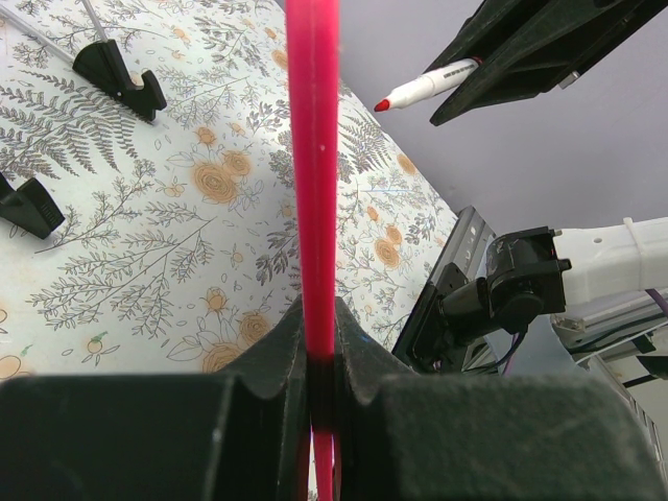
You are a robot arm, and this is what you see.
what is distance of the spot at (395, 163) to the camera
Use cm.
62.4 cm

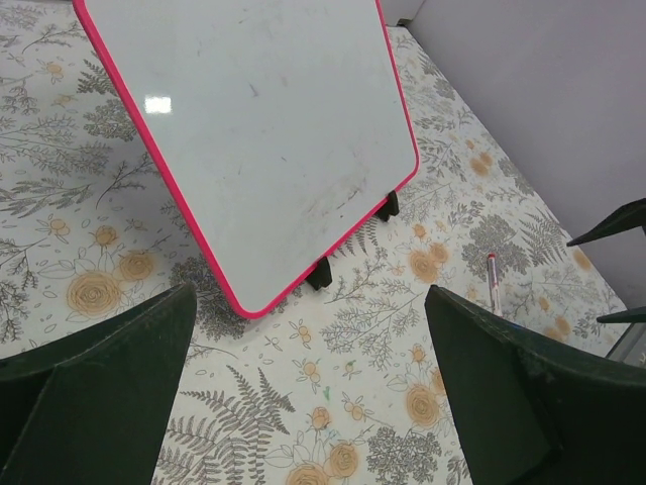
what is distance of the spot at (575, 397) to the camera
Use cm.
6.7 cm

